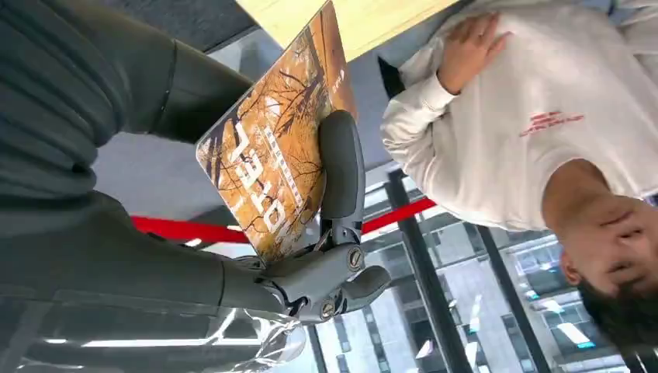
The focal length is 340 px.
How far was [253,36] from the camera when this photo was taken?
1355mm

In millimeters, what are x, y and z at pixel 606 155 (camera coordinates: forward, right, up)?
(552, 460, 57)

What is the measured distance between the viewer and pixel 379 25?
0.50m

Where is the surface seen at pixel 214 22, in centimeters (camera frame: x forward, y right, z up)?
(128.2, -44.3, 63.9)

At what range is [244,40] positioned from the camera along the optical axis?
4.450ft

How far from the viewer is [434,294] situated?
10.055ft

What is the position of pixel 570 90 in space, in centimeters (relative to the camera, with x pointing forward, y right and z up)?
(57.1, 41.4, 16.9)

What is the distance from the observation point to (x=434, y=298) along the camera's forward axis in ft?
10.03

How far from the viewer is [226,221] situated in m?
3.12

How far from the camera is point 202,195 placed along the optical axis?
2.81 meters

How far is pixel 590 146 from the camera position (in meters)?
0.56

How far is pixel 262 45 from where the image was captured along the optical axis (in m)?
1.41

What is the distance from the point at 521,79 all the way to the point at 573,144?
0.468 ft

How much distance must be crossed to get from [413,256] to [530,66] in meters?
2.81

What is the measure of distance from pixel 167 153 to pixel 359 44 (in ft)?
6.09
